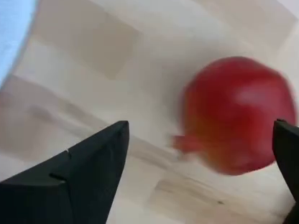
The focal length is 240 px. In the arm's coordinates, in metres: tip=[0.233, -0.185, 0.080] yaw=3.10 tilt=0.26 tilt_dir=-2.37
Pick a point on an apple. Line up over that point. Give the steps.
Apple: at (238, 112)
Where the gripper would land: (175, 97)
Gap right in the image ≈ 0.036 m
Gap up in the image ≈ -0.002 m
Image right, in the arm's axes = (cos(yaw), sin(yaw)) = (cos(3.10), sin(3.10)) = (-0.999, 0.042)
Image up, in the arm's axes = (-sin(yaw), cos(yaw)) = (-0.042, -0.999)
Move = gap right × image right + gap up × image up = 0.036 × (-0.999, 0.042) + (-0.002) × (-0.042, -0.999) = (-0.036, 0.004) m
New position = tip + move = (0.233, -0.185) + (-0.036, 0.004) = (0.197, -0.181) m
Length of the move = √((-0.036)² + 0.004²) = 0.036 m
Lined up before moving (within 0.02 m)? 0.036 ≥ 0.02, so no
